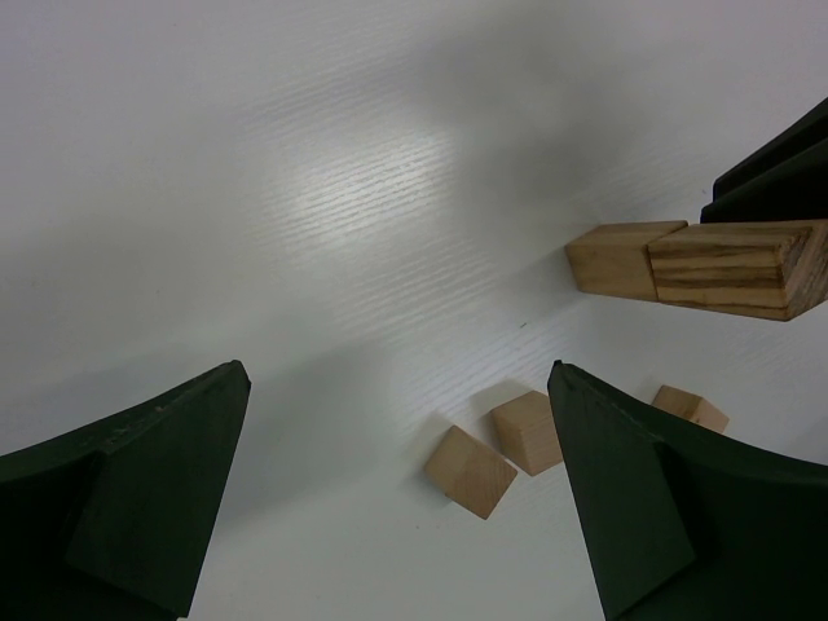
Trimming a strip off just one side edge, which side, right or left, would you crop to cut out the wooden brick at pixel (472, 475) but keep the cube at pixel (688, 406)?
=> left
To check whether a tray fits between them, you run a ruler from the wooden brick at pixel (472, 475) toward the cube at pixel (688, 406). Which way in the picture does it point, right or left?
=> right
